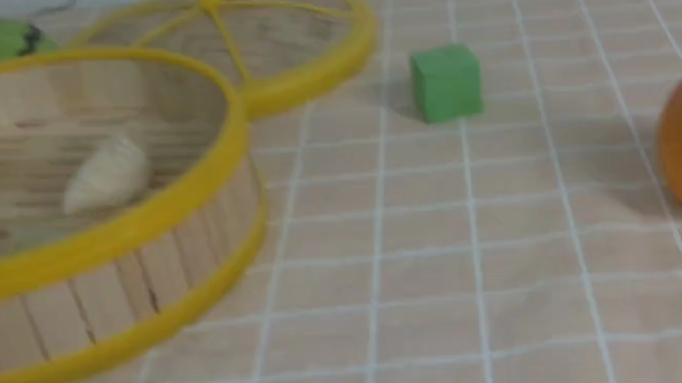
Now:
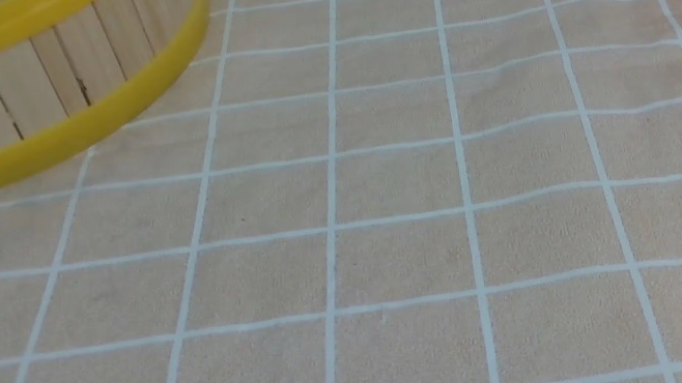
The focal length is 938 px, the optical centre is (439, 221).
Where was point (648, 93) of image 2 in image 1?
[661, 322]
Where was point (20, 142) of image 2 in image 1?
[91, 346]
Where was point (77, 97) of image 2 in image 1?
[146, 307]
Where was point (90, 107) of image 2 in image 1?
[157, 314]
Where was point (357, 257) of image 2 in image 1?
out of view
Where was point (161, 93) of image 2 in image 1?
[218, 299]
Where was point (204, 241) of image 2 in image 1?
out of view
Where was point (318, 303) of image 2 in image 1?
out of view
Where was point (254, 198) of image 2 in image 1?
out of view
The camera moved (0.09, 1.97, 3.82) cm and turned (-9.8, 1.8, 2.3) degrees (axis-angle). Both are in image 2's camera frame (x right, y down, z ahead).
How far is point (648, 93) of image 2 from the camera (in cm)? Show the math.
In image 1: (661, 322)
Lens distortion: small
Corrected for the turn = (661, 322) rotated by (9.8, -1.8, -2.3) degrees = (630, 153)
Disparity in y = 153 - 93 = 60 px
Pixels from centre = 153 - 221 = -68 px
Depth = (focal length * move down - pixels from centre * move ahead) / disparity = (938 * 1.97 - (-68) * 3.82) / 60 = (1847.86 - (-259.76)) / 60 = 2107.62 / 60 = 35.1 cm
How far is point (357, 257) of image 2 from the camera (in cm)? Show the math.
In image 1: out of view, so can't triangulate
Depth: about 31.6 cm
